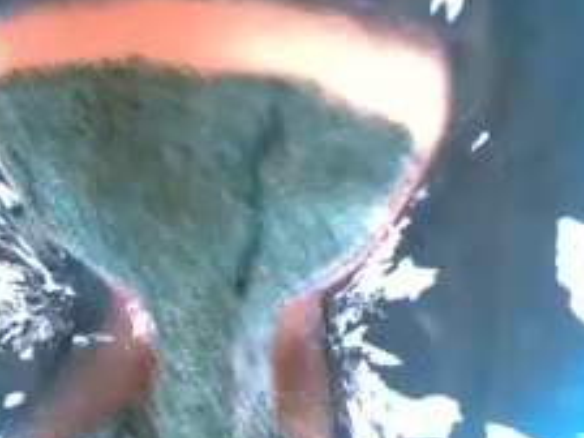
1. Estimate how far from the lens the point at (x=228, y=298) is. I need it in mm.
Looks like 99 mm.
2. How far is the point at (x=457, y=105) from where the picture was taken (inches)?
Depth: 4.4 in.
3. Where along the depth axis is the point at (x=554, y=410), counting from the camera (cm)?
13.3 cm, roughly.
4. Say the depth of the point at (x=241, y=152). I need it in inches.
I'd say 3.5 in.
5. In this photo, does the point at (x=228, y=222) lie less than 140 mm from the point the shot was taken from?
Yes.
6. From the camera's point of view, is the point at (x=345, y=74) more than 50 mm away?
Yes.
